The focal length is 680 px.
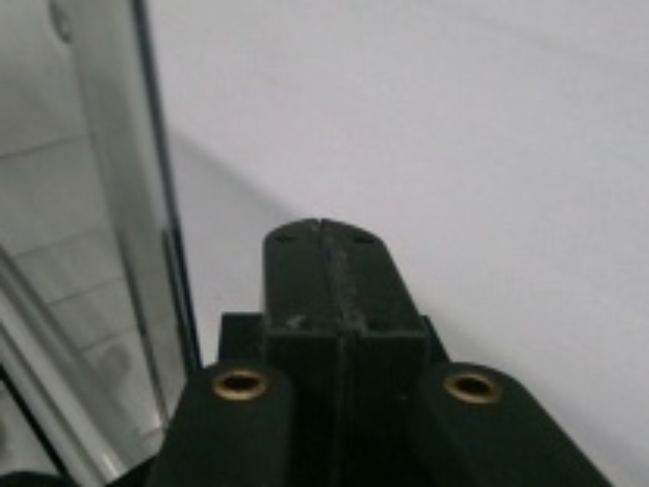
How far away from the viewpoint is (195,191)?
0.853 feet

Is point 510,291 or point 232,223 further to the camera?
point 232,223

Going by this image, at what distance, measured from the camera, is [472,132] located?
10.56 inches

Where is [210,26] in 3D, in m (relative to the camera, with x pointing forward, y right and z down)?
(0.341, -0.059, -0.111)

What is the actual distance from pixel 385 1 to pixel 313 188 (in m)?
0.134

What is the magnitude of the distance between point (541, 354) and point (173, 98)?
19.1 cm

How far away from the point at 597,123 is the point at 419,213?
0.081 metres

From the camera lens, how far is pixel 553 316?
0.210 metres

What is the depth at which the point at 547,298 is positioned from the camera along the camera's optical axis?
215 millimetres

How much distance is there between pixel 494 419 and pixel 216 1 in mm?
334

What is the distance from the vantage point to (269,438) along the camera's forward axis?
6.0 cm

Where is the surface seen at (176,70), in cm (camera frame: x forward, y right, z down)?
(31.7, -7.1, -8.3)

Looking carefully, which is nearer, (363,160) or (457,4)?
(363,160)

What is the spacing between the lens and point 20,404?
0.503 ft

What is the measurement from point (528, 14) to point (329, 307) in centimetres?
28.1

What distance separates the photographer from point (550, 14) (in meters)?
0.317

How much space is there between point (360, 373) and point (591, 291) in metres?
0.162

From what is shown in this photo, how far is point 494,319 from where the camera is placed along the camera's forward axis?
211 millimetres

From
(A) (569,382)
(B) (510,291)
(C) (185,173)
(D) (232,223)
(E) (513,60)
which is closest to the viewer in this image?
(A) (569,382)

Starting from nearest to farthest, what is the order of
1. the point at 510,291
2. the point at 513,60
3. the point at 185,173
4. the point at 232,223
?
the point at 510,291, the point at 232,223, the point at 185,173, the point at 513,60

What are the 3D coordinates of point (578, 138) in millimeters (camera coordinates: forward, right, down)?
(262, 93, -39)

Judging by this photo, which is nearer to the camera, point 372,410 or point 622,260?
point 372,410

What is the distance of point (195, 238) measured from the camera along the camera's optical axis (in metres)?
0.243
